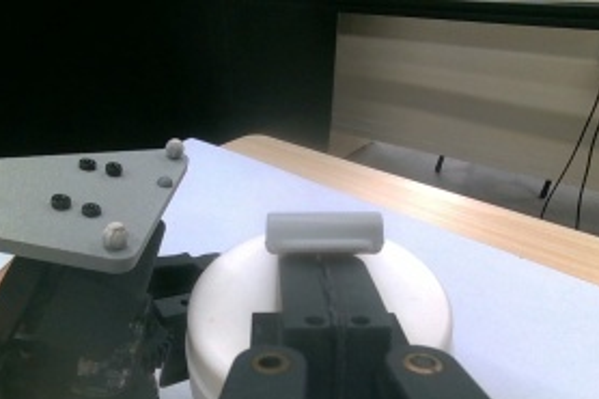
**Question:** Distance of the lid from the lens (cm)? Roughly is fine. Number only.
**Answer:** 13

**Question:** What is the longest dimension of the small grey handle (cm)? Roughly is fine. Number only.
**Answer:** 3

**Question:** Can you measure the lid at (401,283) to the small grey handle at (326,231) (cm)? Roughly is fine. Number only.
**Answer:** 3

